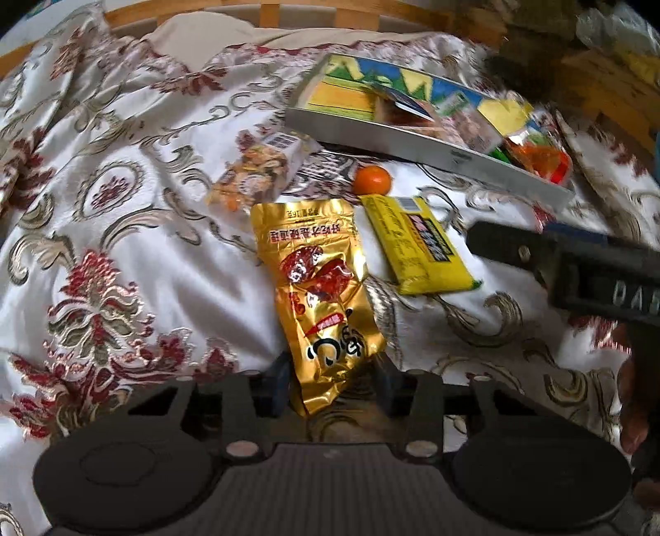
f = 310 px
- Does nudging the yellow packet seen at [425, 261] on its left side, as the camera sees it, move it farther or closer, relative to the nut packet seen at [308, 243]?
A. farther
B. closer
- A.
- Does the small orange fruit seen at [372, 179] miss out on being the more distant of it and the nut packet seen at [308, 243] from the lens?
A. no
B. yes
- A.
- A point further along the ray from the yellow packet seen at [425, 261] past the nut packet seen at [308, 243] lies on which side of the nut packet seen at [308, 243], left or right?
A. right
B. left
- B.
